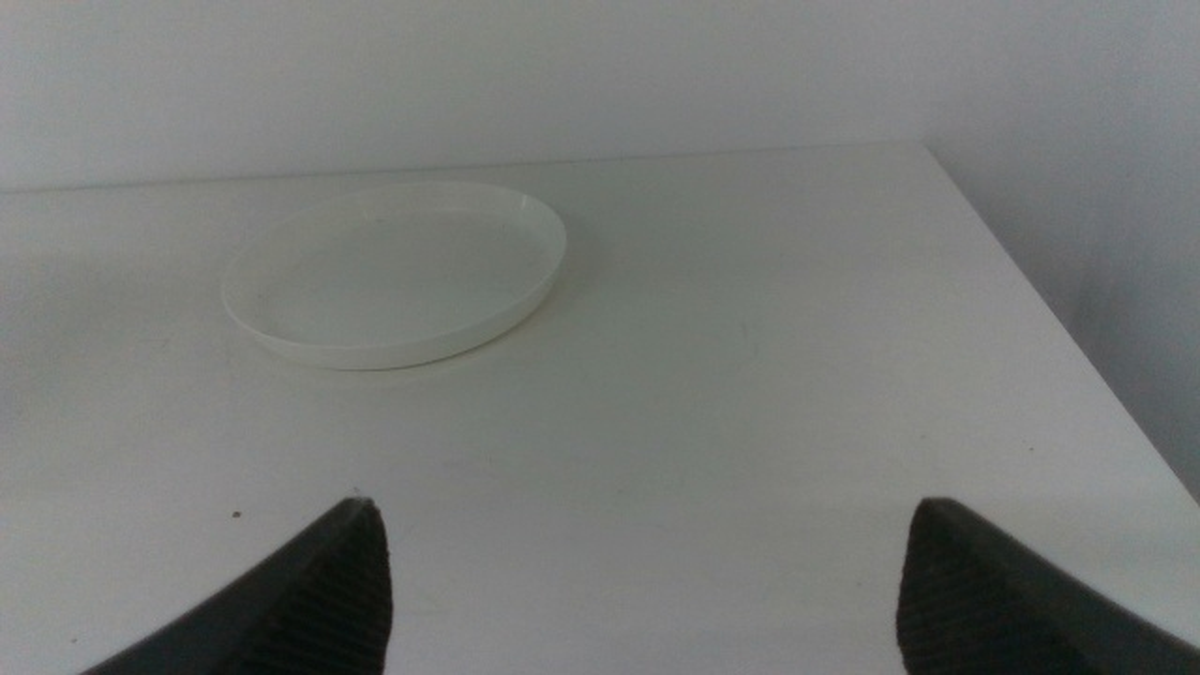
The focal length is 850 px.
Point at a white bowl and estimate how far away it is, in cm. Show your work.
Position in the image: (400, 276)
Edges: (228, 314), (567, 239)
Apparent size = sqrt((567 - 228)^2 + (314 - 239)^2) = 347 px
Real size: about 18.4 cm
Depth = focal length * real size / apparent size = 850 * 18.4 / 347 = 45.1 cm
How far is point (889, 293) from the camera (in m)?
0.447
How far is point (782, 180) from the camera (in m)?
0.571
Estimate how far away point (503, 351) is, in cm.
42.2
